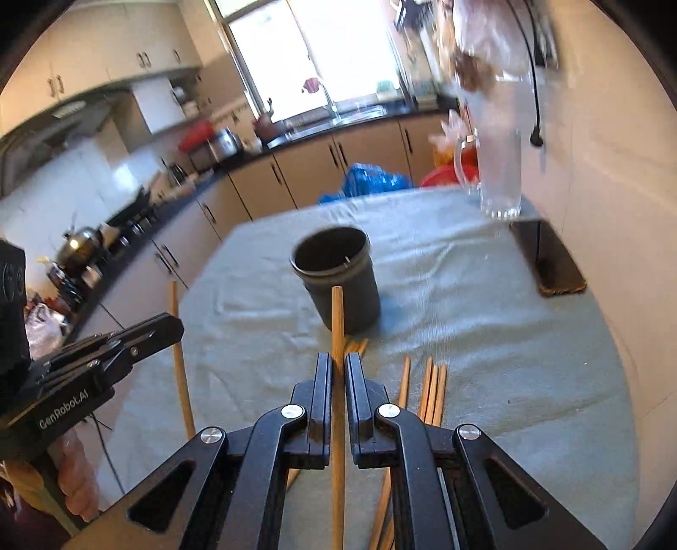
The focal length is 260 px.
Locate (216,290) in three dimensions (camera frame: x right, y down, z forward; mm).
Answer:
(-226, -5, 465)

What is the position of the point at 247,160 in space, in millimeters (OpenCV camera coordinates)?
(-527, -808, 1379)

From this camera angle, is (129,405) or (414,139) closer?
(129,405)

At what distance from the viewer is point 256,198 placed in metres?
1.571

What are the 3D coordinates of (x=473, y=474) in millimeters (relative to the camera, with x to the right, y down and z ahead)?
(37, 48, 48)

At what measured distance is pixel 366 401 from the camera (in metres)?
0.089

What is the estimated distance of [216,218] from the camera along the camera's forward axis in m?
1.361

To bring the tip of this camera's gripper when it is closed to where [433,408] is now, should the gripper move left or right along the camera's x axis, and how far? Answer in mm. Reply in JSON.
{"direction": "right", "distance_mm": 89}

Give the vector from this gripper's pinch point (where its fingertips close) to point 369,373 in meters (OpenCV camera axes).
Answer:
(0.035, 0.047, 0.127)

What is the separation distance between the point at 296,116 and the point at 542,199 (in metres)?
1.809

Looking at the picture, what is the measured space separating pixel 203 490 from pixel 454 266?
352 mm

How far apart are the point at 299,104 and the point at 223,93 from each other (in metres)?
0.635

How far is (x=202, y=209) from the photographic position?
1258mm

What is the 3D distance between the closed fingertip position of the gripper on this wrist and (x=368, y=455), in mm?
65

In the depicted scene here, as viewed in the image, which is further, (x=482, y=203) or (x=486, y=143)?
(x=482, y=203)

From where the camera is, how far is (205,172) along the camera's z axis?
4.578ft

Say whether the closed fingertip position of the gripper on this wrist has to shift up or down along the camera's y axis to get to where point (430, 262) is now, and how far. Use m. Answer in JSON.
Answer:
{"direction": "up", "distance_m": 0.078}

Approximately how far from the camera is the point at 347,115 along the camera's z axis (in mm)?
1402

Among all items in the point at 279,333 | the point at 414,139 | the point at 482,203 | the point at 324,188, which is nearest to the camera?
the point at 279,333

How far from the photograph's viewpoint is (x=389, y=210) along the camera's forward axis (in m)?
0.479

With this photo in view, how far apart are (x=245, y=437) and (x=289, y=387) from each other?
8.22 inches

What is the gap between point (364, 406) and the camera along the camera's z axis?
0.283ft

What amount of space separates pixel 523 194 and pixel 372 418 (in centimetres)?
54.5

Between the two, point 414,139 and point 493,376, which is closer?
point 493,376

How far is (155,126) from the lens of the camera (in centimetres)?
108.1

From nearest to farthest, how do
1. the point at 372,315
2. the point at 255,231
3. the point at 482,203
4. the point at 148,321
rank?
the point at 148,321, the point at 372,315, the point at 482,203, the point at 255,231

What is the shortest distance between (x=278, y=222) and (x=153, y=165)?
5.284 ft
